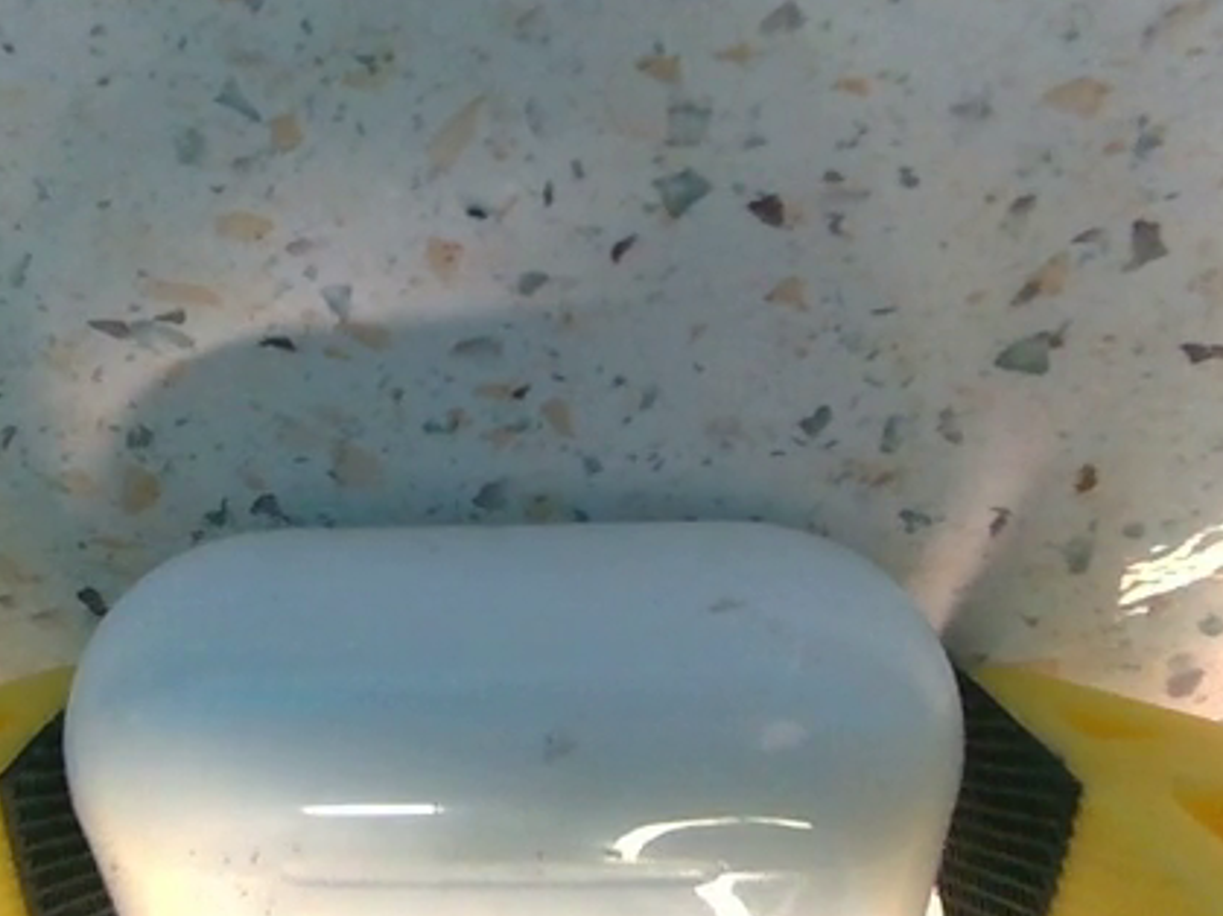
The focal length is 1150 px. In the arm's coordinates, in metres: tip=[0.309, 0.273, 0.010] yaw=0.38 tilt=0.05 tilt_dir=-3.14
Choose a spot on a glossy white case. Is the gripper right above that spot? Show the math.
Glossy white case: pixel (512, 742)
Going straight down, the gripper lands at: (531, 724)
Error right in the picture: about -0.001 m
Error up in the picture: about 0.016 m
Picture right, in the arm's axes = (cos(yaw), sin(yaw)) = (cos(0.38), sin(0.38)) = (0.929, 0.371)
Picture up, in the arm's axes = (-sin(yaw), cos(yaw)) = (-0.371, 0.929)
Move = error right * picture right + error up * picture up = -0.001 * (0.929, 0.371) + 0.016 * (-0.371, 0.929) = (-0.007, 0.014) m
Target = tip + move = (0.309, 0.273) + (-0.007, 0.014) = (0.302, 0.287) m
Length of the move = sqrt((-0.007)^2 + 0.014^2) = 0.016 m
Lined up (within 0.02 m)? 0.016 < 0.02, so yes
